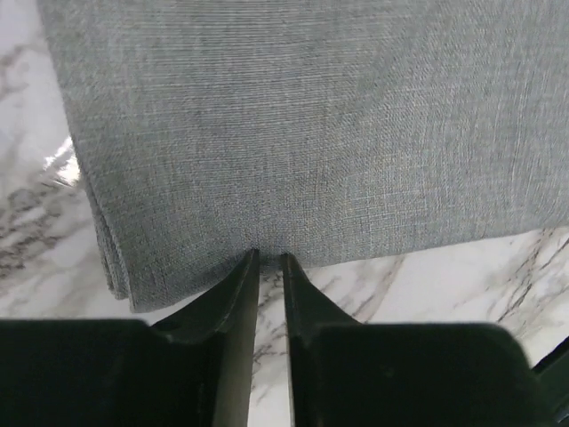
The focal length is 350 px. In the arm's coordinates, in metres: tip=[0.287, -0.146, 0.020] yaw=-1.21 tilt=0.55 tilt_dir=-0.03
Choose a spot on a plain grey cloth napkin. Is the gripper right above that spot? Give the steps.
Plain grey cloth napkin: at (324, 131)
Where the gripper would land: (270, 258)
Offset right in the image ≈ 0.022 m
Offset up in the image ≈ 0.054 m
Image right, in the arm's axes = (cos(yaw), sin(yaw)) = (cos(-1.21), sin(-1.21)) = (0.353, -0.936)
Image up, in the arm's axes = (-sin(yaw), cos(yaw)) = (0.936, 0.353)
Move = offset right × image right + offset up × image up = 0.022 × (0.353, -0.936) + 0.054 × (0.936, 0.353) = (0.058, -0.002) m
Goal = tip + move = (0.287, -0.146) + (0.058, -0.002) = (0.345, -0.148) m
Length of the move = √(0.058² + (-0.002)²) = 0.058 m
Lined up (within 0.02 m)? 0.058 ≥ 0.02, so no
